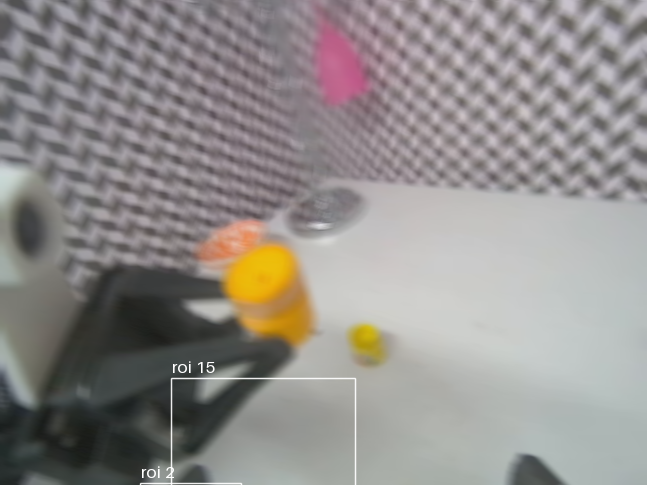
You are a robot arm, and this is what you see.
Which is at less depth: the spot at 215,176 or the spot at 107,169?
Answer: The spot at 107,169.
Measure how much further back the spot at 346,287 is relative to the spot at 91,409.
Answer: About 36.8 cm.
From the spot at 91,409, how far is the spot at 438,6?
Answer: About 61.2 cm.
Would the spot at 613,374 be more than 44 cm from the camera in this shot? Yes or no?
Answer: No.
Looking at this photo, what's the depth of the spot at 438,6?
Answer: About 55.2 cm.
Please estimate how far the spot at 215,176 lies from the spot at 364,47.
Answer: About 35.1 cm.
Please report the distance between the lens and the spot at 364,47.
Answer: About 67.0 cm.
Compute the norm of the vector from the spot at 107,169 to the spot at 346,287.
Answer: About 41.4 cm.
